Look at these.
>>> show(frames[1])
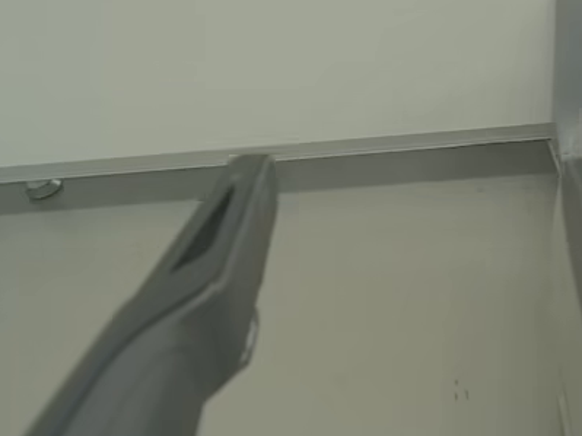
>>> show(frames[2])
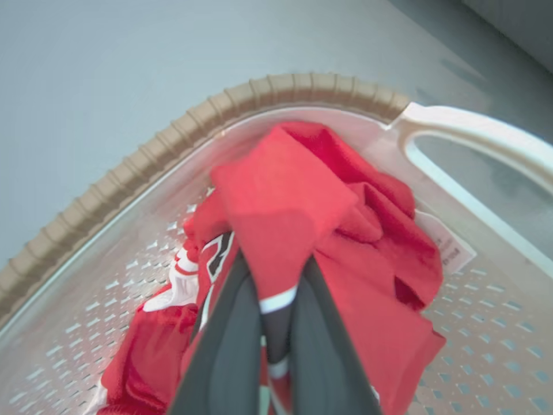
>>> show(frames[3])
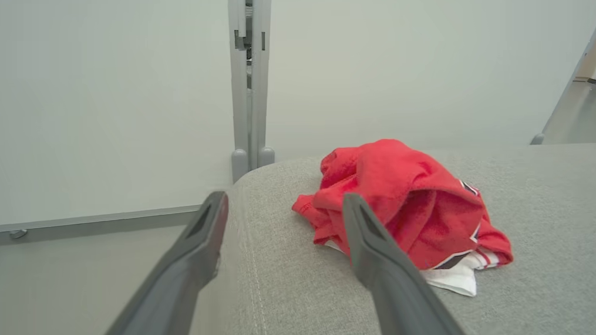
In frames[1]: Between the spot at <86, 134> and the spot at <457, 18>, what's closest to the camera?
The spot at <457, 18>
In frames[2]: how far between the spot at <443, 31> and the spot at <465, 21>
2.7 centimeters
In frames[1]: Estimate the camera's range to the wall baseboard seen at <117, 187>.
83.0 centimeters
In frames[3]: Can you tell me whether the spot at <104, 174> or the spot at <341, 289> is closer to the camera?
The spot at <341, 289>
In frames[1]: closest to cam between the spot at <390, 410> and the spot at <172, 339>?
The spot at <172, 339>
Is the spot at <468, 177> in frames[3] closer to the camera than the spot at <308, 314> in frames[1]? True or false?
True
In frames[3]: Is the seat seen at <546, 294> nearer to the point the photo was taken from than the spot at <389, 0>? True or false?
True
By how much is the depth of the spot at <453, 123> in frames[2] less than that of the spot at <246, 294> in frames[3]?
16.4 centimeters
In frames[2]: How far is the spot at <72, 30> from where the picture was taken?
24.5 centimeters
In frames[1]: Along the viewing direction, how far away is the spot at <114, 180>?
84.1 centimeters
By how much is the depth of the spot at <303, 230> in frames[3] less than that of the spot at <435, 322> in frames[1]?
30.9 centimeters
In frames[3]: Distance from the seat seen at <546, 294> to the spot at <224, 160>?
59.6 centimeters
